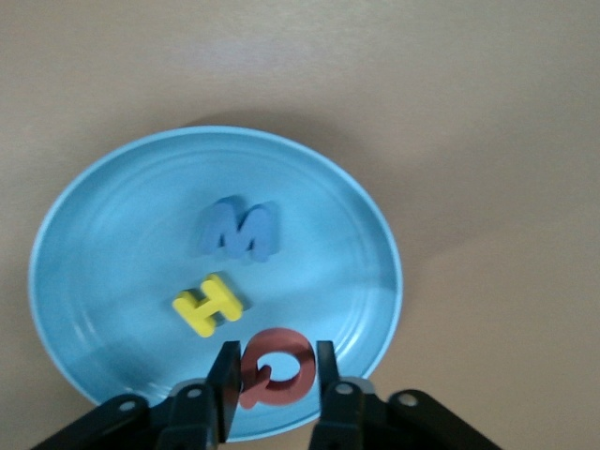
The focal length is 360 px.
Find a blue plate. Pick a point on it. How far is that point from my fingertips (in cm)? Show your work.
Where the fingertips would meet: pixel (278, 358), depth: about 16.4 cm
Blue plate: pixel (115, 253), depth: about 20.3 cm
Ahead = object depth - fingertip depth = 20.3 - 16.4 = 3.9 cm
Right of the fingertips: about -9.4 cm
Down from the fingertips: about -4.5 cm
Straight-line distance = sqrt(ahead^2 + right^2 + down^2) = sqrt(3.9^2 + (-9.4)^2 + (-4.5)^2) = 11.1 cm
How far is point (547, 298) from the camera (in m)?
0.250
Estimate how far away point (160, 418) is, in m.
0.110
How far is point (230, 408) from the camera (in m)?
0.135
